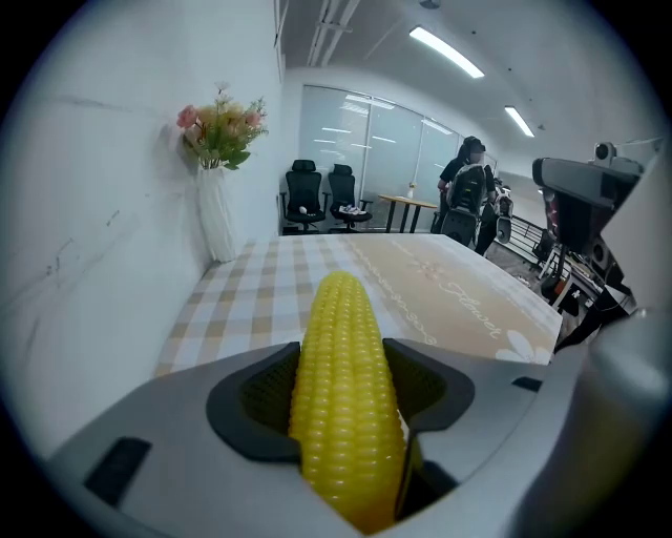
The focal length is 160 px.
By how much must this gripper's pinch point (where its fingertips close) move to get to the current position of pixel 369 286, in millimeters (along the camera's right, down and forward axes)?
(59, -18, 197)

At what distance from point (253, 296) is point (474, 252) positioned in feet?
2.394

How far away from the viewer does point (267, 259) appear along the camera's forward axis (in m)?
0.376

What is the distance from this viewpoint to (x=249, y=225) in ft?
2.337

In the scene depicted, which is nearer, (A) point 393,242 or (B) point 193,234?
(B) point 193,234

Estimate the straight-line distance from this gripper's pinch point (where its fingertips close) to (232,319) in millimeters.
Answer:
204

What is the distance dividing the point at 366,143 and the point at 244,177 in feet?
7.555

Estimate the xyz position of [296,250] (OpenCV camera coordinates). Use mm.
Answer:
(-104, -48, 422)

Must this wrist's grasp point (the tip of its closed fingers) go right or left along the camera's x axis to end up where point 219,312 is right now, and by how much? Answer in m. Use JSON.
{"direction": "left", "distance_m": 0.201}

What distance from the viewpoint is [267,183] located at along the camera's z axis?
3.741ft

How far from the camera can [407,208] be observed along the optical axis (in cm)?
239.1

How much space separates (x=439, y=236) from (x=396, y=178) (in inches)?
95.21

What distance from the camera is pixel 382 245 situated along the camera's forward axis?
0.481 m

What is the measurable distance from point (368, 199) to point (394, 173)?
0.652 metres

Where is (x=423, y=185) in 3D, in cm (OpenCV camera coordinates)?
(170.8, -159.6, 261.8)

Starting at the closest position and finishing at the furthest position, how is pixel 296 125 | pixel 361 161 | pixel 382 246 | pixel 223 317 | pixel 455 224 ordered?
pixel 223 317 → pixel 382 246 → pixel 455 224 → pixel 296 125 → pixel 361 161

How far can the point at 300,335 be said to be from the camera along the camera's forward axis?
0.208 m

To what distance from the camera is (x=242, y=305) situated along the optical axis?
9.75 inches

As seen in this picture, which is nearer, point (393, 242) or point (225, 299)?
point (225, 299)

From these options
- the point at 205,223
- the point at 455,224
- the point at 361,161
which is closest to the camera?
the point at 205,223

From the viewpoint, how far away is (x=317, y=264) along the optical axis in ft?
1.208

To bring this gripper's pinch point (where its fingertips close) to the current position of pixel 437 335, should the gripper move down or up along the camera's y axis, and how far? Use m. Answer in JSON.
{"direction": "down", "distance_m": 0.050}

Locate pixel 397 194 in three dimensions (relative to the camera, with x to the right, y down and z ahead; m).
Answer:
(1.137, -1.336, 2.626)

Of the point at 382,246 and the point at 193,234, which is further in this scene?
the point at 382,246

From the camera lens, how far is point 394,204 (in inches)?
87.13

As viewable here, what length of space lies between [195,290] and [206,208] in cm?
17.6

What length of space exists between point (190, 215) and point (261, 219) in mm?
795
